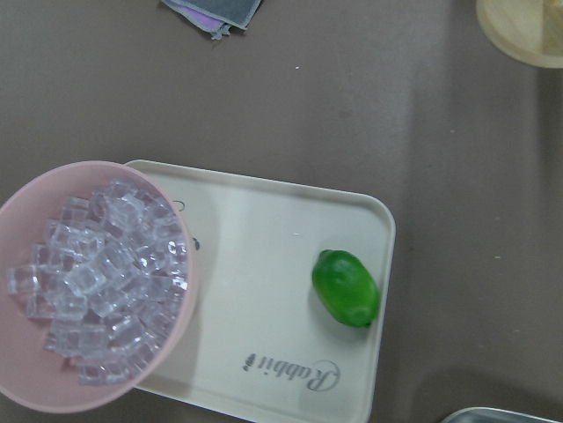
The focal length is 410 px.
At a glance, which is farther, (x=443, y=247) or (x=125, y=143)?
(x=125, y=143)

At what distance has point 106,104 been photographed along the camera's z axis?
0.494 metres

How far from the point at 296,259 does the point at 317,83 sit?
0.653 ft

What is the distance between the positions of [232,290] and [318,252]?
9.3 centimetres

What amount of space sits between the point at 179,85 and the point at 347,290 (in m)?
0.314

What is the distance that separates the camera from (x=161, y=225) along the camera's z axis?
34.7 centimetres

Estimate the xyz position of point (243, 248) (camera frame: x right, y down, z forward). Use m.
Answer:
(-0.040, 0.038, 0.413)

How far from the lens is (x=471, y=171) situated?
1.303 ft

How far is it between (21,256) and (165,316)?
0.522 ft

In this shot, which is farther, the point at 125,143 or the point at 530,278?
the point at 125,143

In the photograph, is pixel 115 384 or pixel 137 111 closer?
pixel 115 384

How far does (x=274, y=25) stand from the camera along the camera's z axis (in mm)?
485

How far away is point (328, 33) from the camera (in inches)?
18.49

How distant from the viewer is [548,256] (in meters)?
0.364

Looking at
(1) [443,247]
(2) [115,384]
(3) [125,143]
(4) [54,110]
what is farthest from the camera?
(4) [54,110]

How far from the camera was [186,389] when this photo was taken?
1.252 ft

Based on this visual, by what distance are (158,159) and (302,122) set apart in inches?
6.57

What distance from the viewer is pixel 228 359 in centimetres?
38.4

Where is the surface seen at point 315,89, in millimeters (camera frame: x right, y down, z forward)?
(36, -134, 452)

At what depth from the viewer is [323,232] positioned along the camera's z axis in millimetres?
404

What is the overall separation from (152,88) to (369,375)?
1.300 ft

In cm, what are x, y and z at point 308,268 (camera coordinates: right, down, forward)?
(2.5, 5.7, 39.6)

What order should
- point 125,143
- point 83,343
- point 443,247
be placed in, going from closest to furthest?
point 83,343 → point 443,247 → point 125,143
